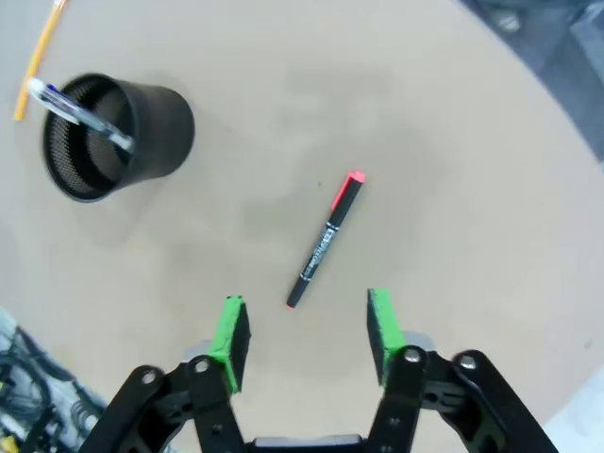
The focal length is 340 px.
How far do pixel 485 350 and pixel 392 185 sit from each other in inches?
8.21

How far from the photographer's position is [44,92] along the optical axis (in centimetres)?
15.3

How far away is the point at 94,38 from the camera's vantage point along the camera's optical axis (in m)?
0.241

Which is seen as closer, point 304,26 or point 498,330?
point 304,26

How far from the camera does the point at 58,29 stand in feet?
0.773

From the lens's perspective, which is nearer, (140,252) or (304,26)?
(304,26)

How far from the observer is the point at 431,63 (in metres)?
0.242

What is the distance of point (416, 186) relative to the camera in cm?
27.1

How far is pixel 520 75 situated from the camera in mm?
238

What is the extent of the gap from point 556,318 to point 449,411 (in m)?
0.319

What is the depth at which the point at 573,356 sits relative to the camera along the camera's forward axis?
1.046 feet

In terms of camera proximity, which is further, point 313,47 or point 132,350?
point 132,350

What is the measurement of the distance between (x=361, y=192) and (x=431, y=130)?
0.078m

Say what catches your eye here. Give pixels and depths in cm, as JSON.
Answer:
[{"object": "dark marker", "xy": [326, 242], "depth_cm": 28.0}]

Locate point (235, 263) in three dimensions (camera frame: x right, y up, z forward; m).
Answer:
(-0.059, -0.026, 0.296)

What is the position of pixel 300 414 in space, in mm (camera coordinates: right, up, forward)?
(-3, -201, 345)

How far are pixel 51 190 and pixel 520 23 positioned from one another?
482 mm

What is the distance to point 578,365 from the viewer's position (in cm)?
32.3
